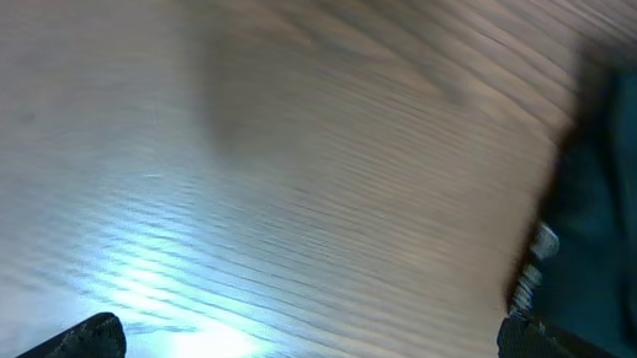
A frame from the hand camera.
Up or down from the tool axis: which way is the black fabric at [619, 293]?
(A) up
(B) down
B
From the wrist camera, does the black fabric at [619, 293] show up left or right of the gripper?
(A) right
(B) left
A
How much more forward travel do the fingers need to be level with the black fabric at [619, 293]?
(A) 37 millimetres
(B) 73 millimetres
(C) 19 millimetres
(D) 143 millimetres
D
